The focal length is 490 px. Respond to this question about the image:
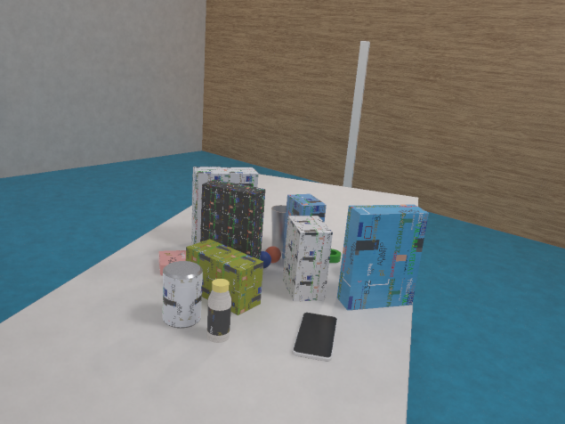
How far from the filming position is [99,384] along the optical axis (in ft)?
2.53

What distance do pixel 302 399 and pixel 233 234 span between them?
1.509 ft

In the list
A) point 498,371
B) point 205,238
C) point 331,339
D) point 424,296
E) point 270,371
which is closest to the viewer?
point 270,371

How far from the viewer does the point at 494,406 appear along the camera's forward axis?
5.629ft

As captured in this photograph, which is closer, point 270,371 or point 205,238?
point 270,371

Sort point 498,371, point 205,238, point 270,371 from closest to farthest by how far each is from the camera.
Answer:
1. point 270,371
2. point 205,238
3. point 498,371

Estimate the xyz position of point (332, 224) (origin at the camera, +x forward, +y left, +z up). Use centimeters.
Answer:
(158.2, -16.0, -3.9)

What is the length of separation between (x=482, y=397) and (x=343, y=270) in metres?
1.05

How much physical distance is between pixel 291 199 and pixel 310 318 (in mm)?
332

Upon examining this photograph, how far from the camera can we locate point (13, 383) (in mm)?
757

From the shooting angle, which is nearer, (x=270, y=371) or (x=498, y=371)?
(x=270, y=371)

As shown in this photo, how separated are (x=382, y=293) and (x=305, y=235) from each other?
0.21 m

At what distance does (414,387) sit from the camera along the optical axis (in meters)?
1.78

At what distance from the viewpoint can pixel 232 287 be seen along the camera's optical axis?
99.1 cm

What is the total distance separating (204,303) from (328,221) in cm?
67.0

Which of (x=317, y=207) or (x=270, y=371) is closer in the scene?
(x=270, y=371)

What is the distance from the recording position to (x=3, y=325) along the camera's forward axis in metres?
0.90

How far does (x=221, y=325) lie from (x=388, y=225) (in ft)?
1.29

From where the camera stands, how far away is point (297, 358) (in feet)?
2.88

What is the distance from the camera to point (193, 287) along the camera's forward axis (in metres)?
0.92

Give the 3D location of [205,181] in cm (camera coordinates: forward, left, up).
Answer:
(123.9, 19.2, 7.7)

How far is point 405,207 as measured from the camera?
1.06 meters

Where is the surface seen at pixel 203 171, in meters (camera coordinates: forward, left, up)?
(1.246, 0.200, 0.102)
